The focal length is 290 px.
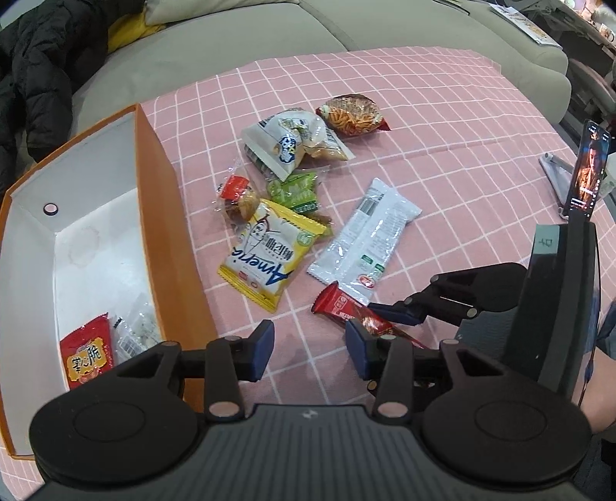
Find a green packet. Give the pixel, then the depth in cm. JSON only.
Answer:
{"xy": [297, 191], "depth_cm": 26.4}

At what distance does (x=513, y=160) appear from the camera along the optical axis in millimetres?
346

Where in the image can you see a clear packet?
[134,331]

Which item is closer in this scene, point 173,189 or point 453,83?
point 173,189

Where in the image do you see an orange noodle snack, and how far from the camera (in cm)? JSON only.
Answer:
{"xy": [355, 115], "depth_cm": 30.6}

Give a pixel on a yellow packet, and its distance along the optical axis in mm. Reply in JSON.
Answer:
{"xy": [273, 253], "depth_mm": 252}

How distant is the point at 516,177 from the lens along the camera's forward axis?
33.1 centimetres

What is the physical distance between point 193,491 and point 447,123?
1.558 ft

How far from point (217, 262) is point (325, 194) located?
136mm

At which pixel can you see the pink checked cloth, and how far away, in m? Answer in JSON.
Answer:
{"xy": [443, 115], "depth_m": 0.375}

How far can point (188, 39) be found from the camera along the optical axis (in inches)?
19.12

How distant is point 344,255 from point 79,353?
0.943 ft

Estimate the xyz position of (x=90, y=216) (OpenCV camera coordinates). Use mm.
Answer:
(-291, -56, 298)

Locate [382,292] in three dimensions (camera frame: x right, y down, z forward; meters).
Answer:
(0.069, 0.033, 0.265)

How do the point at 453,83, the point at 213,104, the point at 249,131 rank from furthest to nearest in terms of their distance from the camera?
the point at 453,83, the point at 213,104, the point at 249,131

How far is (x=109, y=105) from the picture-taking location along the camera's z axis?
411mm

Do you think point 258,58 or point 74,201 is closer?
point 74,201

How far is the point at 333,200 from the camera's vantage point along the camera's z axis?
0.306m

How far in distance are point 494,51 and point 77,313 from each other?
111.2cm

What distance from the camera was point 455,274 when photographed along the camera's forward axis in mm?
194

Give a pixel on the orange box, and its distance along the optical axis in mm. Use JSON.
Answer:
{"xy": [154, 185], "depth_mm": 208}

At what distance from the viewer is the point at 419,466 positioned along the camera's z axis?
0.042 m

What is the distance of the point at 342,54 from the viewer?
46.6 centimetres
